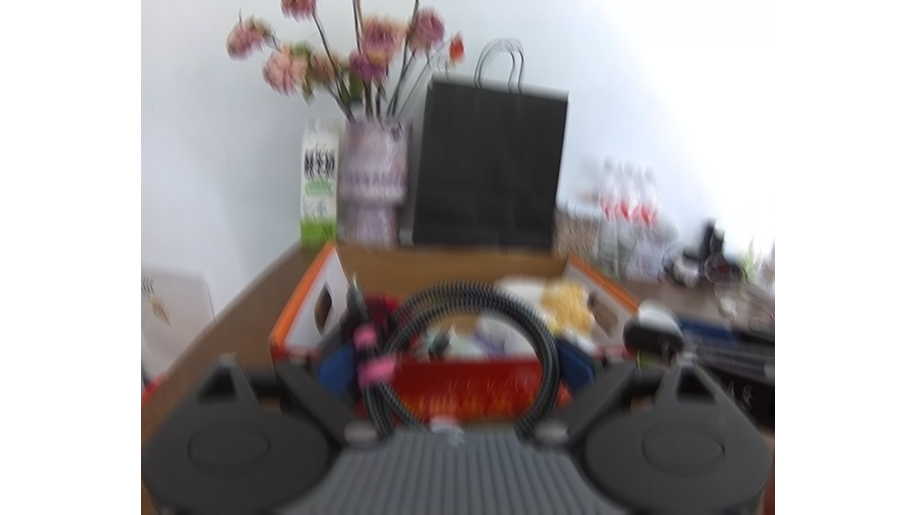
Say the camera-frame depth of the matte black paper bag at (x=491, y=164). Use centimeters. Approx. 55.0 cm
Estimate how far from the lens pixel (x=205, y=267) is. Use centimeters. Approx. 67.3 cm
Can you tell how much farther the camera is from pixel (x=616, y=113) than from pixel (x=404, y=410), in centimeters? Approx. 50.5 cm
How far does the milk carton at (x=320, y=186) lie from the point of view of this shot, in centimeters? Approx. 54.8 cm
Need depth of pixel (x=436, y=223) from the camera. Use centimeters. Approx. 56.9 cm
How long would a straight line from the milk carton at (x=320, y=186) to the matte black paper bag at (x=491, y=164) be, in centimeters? Approx. 31.1 cm
